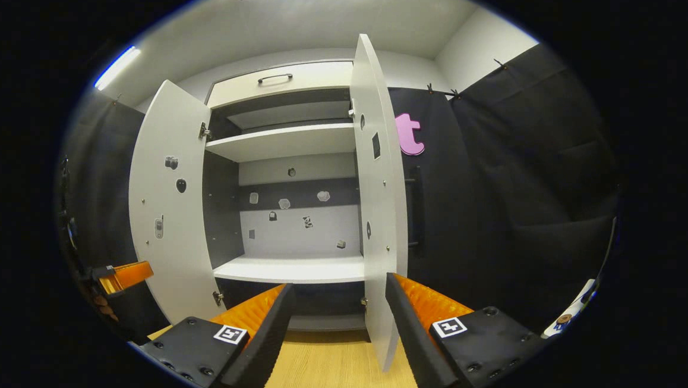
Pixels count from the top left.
Question: Which of the two, pixel (303, 217) or pixel (312, 85), is further from the camera? Reply in plain English.
Answer: When pixel (303, 217) and pixel (312, 85) are compared by camera distance, the farther is pixel (303, 217).

Question: Pixel (286, 163) vs pixel (268, 148): how much deeper into the scene is the first? I need it in cm. Reply in plain English.
Answer: Compared with pixel (268, 148), pixel (286, 163) is farther from the lens by 7.9 cm.

Question: How far apart, point to point, are pixel (359, 331) and the tall white double-door shoe cabinet located at (293, 161)? I need it in cm. Reply in plain English.
Answer: The vector from pixel (359, 331) to the tall white double-door shoe cabinet located at (293, 161) has a length of 47.3 cm.

Question: From this vantage point, how far off is the tall white double-door shoe cabinet located at (293, 161)? I need it in cm. Reply in plain English.
Answer: In camera coordinates, the tall white double-door shoe cabinet located at (293, 161) has a depth of 43.1 cm.

Question: I'd like the distance from the camera to pixel (359, 331). I need it in cm. Reply in plain English.
Answer: Measured from the camera, pixel (359, 331) is 31.7 cm away.

Question: When you look at this photo, can you tell me which of the two, pixel (343, 113) or pixel (212, 279), is positioned farther away from the camera that took it? Reply in plain English.
Answer: As for pixel (343, 113) and pixel (212, 279), the farther away is pixel (343, 113).

Question: Let me check the distance from pixel (212, 279) to pixel (268, 148). I need it in cm. Reply in plain English.
Answer: The distance of pixel (212, 279) from pixel (268, 148) is about 30.6 cm.

